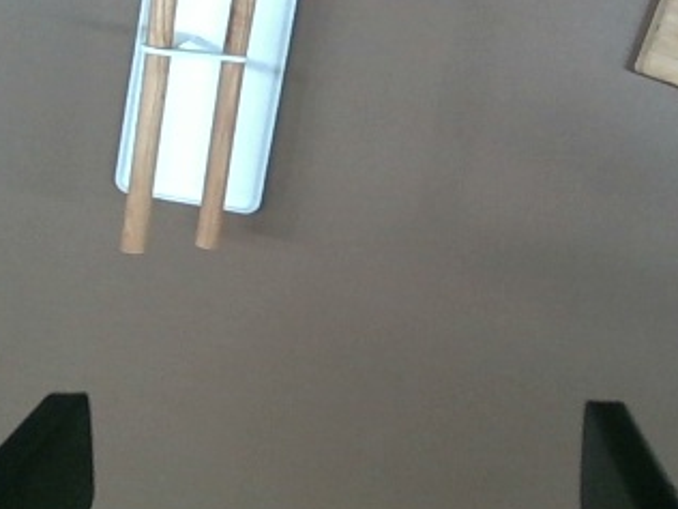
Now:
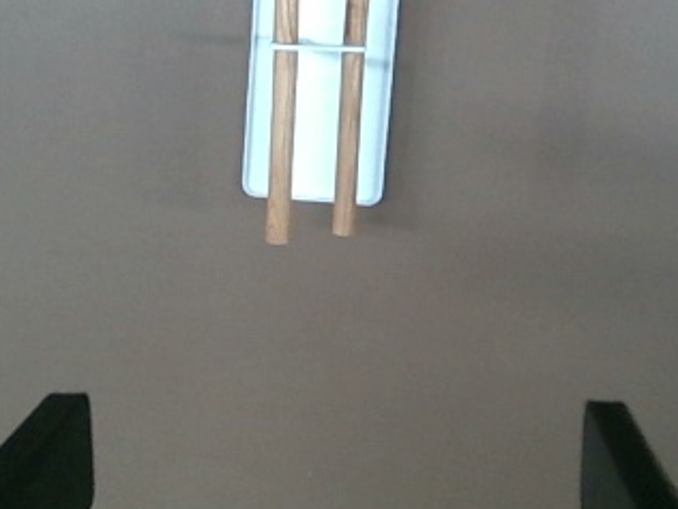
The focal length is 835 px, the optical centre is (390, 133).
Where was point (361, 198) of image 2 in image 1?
[235, 207]
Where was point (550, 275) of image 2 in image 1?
[424, 300]
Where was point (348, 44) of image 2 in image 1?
[228, 52]
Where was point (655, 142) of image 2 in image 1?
[542, 177]
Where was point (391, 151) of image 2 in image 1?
[274, 159]
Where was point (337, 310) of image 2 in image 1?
[204, 315]
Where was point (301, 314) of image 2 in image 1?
[166, 316]
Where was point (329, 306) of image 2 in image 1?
[195, 310]
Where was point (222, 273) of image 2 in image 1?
[86, 267]
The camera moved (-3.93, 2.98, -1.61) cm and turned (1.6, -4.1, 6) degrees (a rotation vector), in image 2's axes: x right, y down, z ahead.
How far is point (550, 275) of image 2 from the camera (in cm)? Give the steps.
Match in image 1: (424, 300)
Lens distortion: small
With the camera's turn undone = (424, 300) rotated by (-1.6, 4.1, -6) degrees = (503, 318)
Shift in x = 503 - 550 = -47 px
Pixels from centre = 503 - 390 = 113 px
Depth = (focal length × move right - pixels from centre × move ahead) / shift = (835 × (-3.93) - 113 × (-1.61)) / (-47) = (-3281.55 - (-181.93)) / (-47) = -3099.62 / (-47) = 65.9 cm
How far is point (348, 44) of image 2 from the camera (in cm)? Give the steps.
Match in image 1: (228, 52)
Lens distortion: small
With the camera's turn undone = (228, 52) rotated by (-1.6, 4.1, -6) degrees = (283, 90)
Shift in x = 283 - 348 = -65 px
Pixels from centre = 283 - 390 = -107 px
Depth = (focal length × move right - pixels from centre × move ahead) / shift = (835 × (-3.93) - (-107) × (-1.61)) / (-65) = (-3281.55 - 172.27) / (-65) = -3453.82 / (-65) = 53.1 cm
